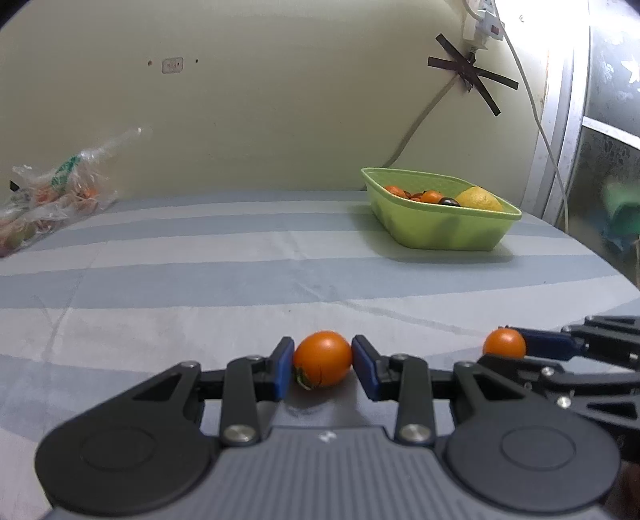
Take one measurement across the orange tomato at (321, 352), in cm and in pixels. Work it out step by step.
True size ~ 2.9 cm
Endpoints: (318, 331), (326, 387)
Apparent size = sqrt((326 - 318)**2 + (387 - 331)**2) = 57 px
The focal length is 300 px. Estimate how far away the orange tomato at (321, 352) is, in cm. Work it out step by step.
Depth = focal length * true size / apparent size = 300 * 2.9 / 57 = 15.3 cm
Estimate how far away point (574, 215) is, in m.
0.525
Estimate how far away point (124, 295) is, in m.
0.207
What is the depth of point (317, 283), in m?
0.244
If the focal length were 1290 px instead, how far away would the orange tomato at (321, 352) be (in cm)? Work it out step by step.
Depth = focal length * true size / apparent size = 1290 * 2.9 / 57 = 65.6 cm
